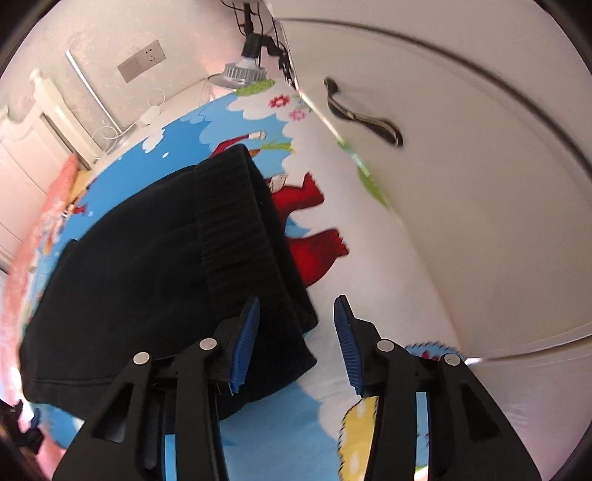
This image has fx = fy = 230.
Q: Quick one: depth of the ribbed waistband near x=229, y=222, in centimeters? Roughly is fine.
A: 15 centimeters.
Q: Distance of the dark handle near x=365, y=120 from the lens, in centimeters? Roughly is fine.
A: 14 centimeters.
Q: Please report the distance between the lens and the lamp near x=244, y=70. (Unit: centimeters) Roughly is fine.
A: 40 centimeters.
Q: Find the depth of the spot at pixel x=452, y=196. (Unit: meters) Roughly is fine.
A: 0.10 meters.
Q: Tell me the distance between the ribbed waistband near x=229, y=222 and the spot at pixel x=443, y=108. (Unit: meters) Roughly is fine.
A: 0.15 meters.
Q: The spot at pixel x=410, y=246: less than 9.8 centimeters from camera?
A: No.
